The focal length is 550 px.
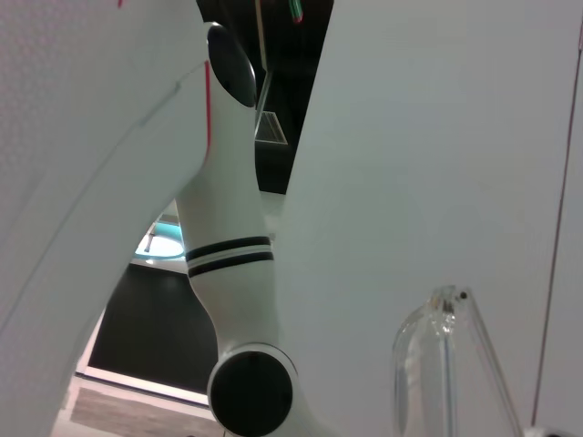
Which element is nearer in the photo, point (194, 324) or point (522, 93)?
point (522, 93)

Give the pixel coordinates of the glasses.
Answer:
[447,363]

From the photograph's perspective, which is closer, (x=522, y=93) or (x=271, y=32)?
(x=522, y=93)

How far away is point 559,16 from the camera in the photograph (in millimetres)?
870

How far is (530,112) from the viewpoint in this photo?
82.6cm

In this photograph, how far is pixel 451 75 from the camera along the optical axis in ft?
2.873

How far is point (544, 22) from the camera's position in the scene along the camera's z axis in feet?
2.865

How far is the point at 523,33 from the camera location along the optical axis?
2.869 feet

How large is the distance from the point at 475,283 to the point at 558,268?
0.357ft

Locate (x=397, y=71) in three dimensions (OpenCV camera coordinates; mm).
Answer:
(162, -241, 898)

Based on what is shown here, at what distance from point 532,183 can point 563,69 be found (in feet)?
0.634

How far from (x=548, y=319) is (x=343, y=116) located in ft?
1.387

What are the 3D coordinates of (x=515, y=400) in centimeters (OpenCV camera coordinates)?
(27.7, 23.0, 71.0)

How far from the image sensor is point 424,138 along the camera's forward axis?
849mm

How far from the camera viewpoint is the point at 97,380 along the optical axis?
5.123m

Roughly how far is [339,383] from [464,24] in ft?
1.970

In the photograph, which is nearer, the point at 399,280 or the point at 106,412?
the point at 399,280

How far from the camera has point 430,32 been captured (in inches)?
35.85
